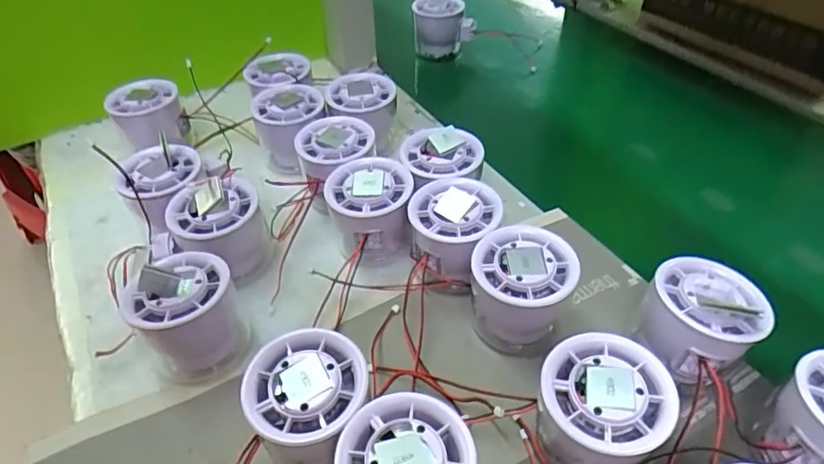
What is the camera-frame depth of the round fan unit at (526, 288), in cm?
31.3
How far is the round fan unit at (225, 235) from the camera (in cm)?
35.9
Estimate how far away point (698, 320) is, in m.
0.266
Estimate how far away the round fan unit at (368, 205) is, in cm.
36.5
